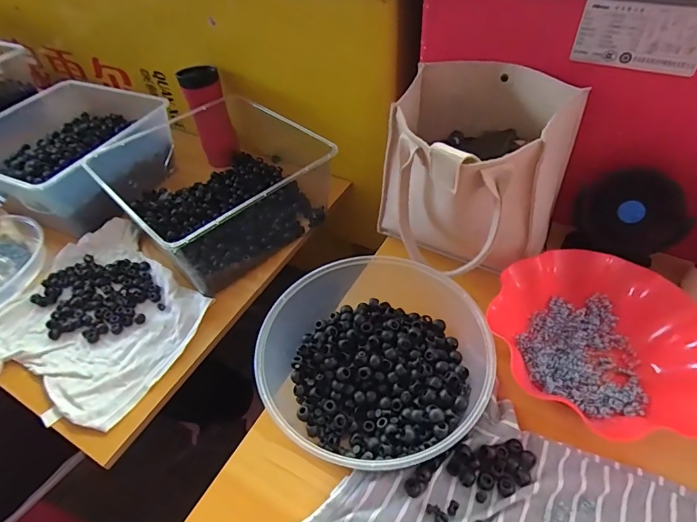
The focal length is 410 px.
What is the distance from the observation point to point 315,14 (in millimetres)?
830

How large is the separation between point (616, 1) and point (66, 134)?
91.9 centimetres

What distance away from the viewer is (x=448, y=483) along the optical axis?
16.05 inches

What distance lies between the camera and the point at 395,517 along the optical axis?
0.389 meters

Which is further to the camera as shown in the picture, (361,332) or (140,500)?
(140,500)

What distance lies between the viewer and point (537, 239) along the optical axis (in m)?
0.562

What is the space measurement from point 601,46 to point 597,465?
452 millimetres

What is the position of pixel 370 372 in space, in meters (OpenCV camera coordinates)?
(0.024, 0.121, 0.451)

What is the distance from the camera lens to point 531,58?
523 mm

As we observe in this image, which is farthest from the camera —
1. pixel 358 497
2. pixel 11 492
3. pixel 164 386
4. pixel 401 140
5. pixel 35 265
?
pixel 35 265

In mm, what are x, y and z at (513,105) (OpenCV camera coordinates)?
(228, -214, 572)

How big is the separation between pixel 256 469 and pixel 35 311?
1.536ft

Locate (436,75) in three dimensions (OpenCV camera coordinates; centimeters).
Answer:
(11.8, -25.1, 55.9)

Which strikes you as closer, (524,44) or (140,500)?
(524,44)

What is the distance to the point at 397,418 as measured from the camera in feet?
1.391

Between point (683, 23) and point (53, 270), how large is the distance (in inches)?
35.85

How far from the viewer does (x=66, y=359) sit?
0.576m

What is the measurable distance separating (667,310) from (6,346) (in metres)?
0.885

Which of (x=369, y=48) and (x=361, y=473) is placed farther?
(x=369, y=48)

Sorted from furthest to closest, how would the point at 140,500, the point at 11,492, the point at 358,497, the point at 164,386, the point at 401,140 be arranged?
1. the point at 140,500
2. the point at 11,492
3. the point at 164,386
4. the point at 401,140
5. the point at 358,497

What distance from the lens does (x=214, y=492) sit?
41.8 centimetres

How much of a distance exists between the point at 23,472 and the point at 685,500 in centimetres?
83.9

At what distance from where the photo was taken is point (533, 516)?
38.5cm
